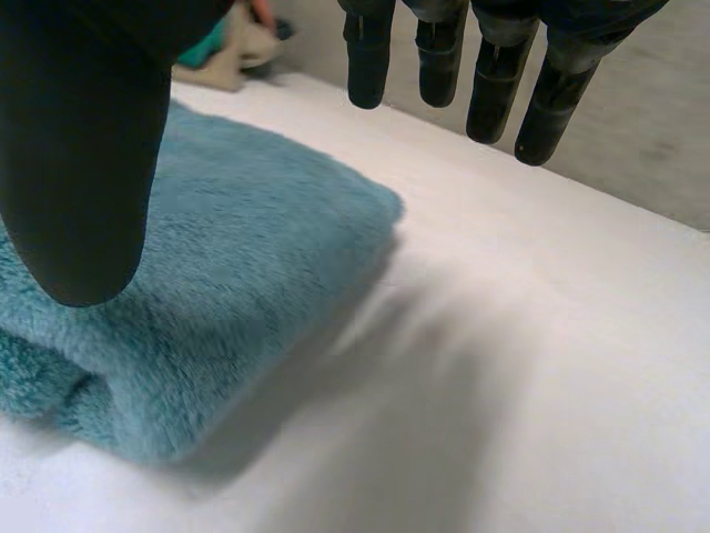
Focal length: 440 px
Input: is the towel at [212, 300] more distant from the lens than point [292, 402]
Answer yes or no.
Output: No
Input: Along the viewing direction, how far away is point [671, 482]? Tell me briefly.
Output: It's 7.2 in away.
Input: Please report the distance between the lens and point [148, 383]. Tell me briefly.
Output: The camera is 5.0 in from point [148, 383].
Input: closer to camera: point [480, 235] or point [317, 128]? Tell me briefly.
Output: Point [480, 235], I think.
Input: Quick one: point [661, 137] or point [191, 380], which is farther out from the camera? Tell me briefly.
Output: point [661, 137]
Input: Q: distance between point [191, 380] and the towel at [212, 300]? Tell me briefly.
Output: That's roughly 1.2 in.
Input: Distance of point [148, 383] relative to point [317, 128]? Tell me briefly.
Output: It's about 17.5 in.
